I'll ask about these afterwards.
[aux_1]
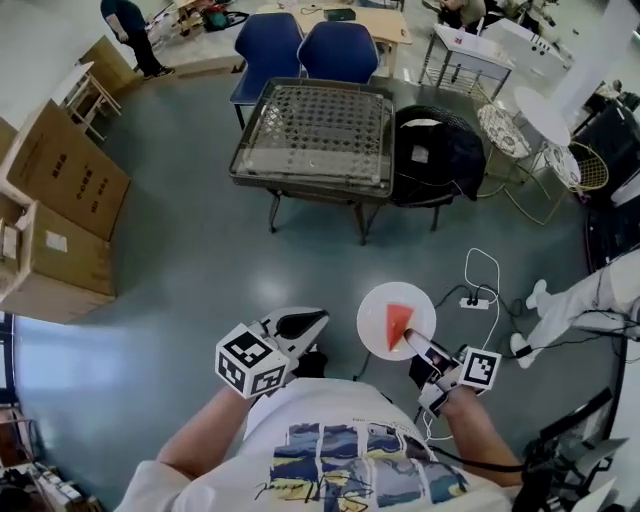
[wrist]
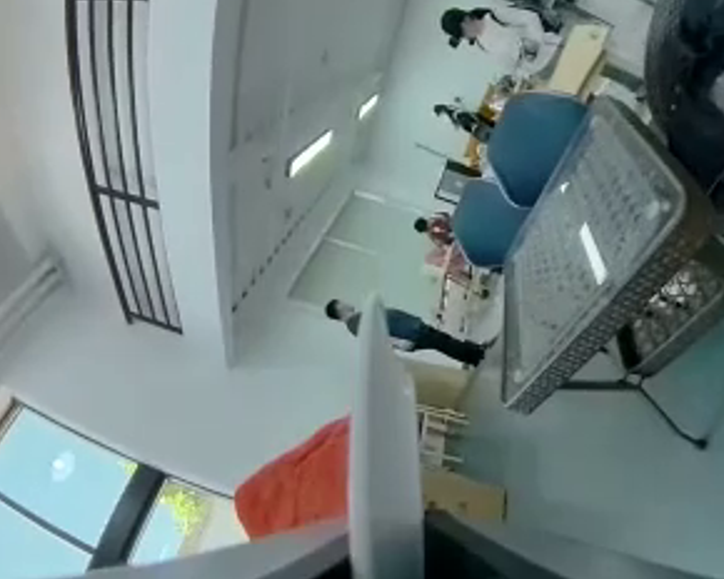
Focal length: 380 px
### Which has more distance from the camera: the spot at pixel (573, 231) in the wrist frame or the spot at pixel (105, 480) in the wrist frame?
The spot at pixel (105, 480) in the wrist frame.

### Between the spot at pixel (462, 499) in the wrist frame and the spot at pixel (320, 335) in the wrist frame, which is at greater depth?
The spot at pixel (320, 335) in the wrist frame.

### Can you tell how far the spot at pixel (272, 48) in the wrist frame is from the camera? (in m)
Roughly 3.11m.

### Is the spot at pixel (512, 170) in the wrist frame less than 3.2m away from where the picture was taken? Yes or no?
Yes.

